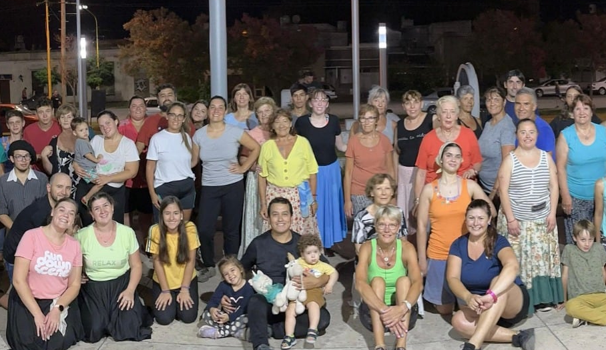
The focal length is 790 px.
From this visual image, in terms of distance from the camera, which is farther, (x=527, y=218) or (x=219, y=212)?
(x=219, y=212)

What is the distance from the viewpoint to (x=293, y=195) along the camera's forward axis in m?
6.74

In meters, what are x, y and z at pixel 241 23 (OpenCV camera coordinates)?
(-3.59, -8.89, 46.39)

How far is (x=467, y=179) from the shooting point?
19.9 feet

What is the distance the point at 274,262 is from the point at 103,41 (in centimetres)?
6485

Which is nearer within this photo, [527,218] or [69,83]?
[527,218]

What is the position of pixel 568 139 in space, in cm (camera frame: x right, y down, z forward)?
(218, -29, 637)

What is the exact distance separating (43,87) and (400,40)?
2846 cm

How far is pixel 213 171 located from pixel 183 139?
0.41 m

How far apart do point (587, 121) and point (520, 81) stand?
6.02ft

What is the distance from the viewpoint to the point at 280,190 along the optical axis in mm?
6746

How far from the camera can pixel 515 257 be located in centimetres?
555

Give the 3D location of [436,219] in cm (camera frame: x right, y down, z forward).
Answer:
(98, 33, 579)

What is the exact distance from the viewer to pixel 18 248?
5442mm

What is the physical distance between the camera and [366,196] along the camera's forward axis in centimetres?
661

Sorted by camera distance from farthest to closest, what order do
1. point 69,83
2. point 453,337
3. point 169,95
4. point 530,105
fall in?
point 69,83 → point 169,95 → point 530,105 → point 453,337

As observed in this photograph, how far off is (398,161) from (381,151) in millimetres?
460

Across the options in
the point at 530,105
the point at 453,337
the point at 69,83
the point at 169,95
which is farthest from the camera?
the point at 69,83

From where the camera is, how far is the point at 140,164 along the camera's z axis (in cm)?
789

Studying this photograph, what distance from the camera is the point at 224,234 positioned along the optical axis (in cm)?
721

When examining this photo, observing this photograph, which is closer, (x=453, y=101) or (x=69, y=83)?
(x=453, y=101)

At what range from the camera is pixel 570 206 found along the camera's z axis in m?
6.35

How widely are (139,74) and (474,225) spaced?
55.2 meters
